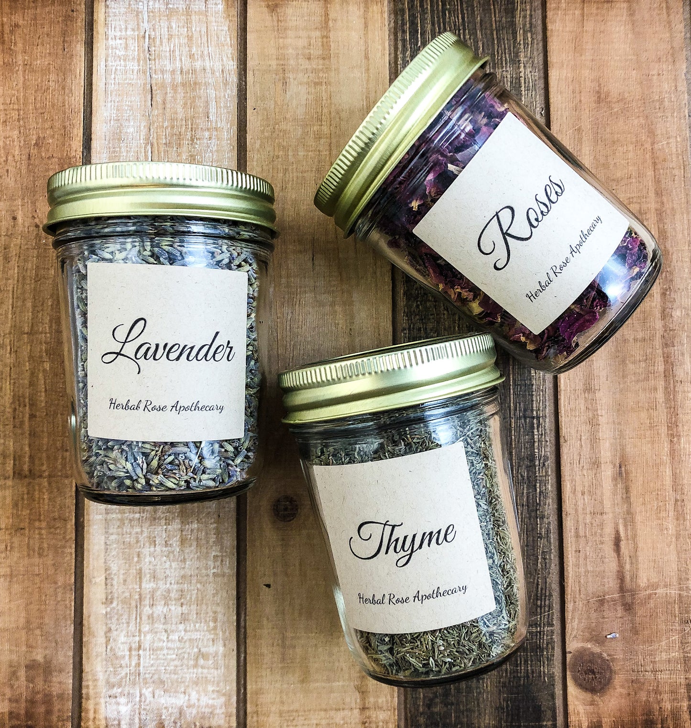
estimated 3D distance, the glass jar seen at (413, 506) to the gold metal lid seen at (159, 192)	13 cm
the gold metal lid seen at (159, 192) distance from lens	28 cm
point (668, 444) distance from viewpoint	34 cm
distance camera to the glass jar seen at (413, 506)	28 cm
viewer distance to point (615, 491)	34 cm
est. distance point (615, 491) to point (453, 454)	10 cm
